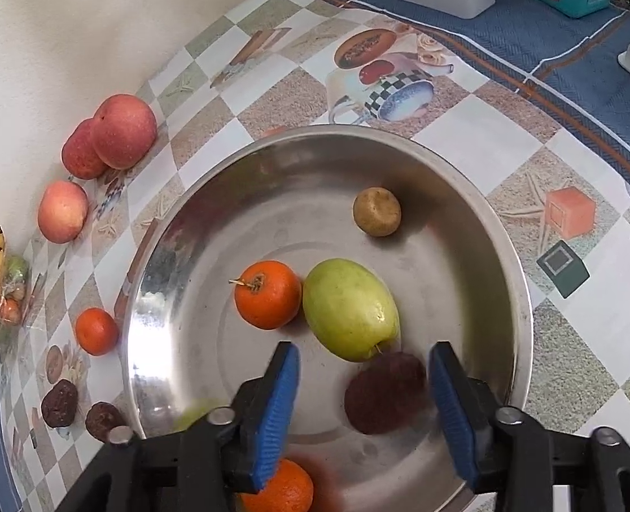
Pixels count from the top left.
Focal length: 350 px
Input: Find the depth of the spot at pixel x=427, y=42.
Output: 211 millimetres
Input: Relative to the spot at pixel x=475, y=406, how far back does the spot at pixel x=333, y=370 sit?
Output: 98 millimetres
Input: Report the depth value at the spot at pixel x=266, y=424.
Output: 78 millimetres
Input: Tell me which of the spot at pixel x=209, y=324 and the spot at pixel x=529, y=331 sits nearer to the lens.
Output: the spot at pixel x=529, y=331
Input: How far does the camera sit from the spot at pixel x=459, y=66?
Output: 200 millimetres
